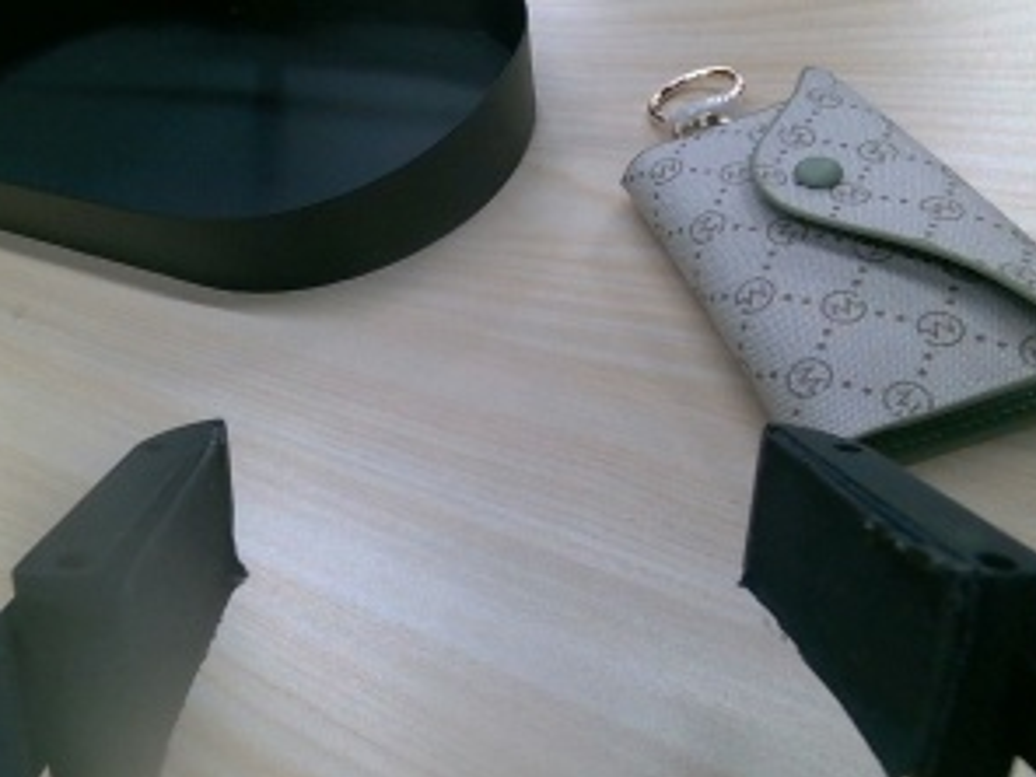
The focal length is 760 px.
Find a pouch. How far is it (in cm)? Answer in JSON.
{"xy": [890, 288], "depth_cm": 15.9}
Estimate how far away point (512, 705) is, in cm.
14.9
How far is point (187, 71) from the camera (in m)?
0.33
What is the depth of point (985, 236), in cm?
15.6
